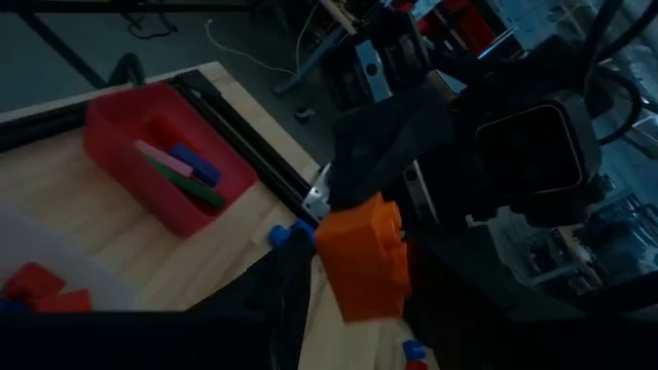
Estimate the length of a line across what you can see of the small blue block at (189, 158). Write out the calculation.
Physical span ≈ 7.3 cm
Endpoints: (174, 146), (217, 182)
Span in the image = √((217 - 174)² + (182 - 146)²) = 56 px
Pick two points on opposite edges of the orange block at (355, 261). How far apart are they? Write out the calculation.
Physical span ≈ 2.6 cm
Endpoints: (323, 268), (405, 252)
Span in the image = √((405 - 323)² + (268 - 252)²) = 84 px
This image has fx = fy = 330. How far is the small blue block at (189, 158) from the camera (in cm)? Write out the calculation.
Distance from the camera = focal length · physical span / span in the image = 330 · 7.3 / 56 = 43.0 cm
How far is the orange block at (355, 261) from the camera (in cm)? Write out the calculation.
Distance from the camera = focal length · physical span / span in the image = 330 · 2.6 / 84 = 10.2 cm
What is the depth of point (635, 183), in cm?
390.0
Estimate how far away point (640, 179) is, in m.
3.86
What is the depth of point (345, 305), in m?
0.10
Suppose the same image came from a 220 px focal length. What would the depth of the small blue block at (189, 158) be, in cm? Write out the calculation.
Distance from the camera = focal length · physical span / span in the image = 220 · 7.3 / 56 = 28.7 cm
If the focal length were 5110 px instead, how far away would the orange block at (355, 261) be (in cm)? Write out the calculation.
Distance from the camera = focal length · physical span / span in the image = 5110 · 2.6 / 84 = 158.2 cm
